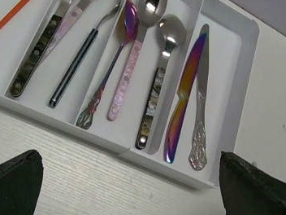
To be level with the iridescent purple spoon seen at 128,12, the gripper must still advance 30 centimeters.
The gap from the gripper tips to the iridescent knife seen at 184,90 is around 32 centimeters.
To line up with the white rectangular plastic cutlery tray seen at 232,79, the gripper must shift right.
Projected onto the approach axis, the distance from the fingertips to the dark handle seen at 169,28 comes to 31 centimeters.
In this image, the silver knife seen at 202,107 sits on the gripper's right.
The side offset from the fingertips to the dark handle seen at 169,28 works out to 4 centimeters right.
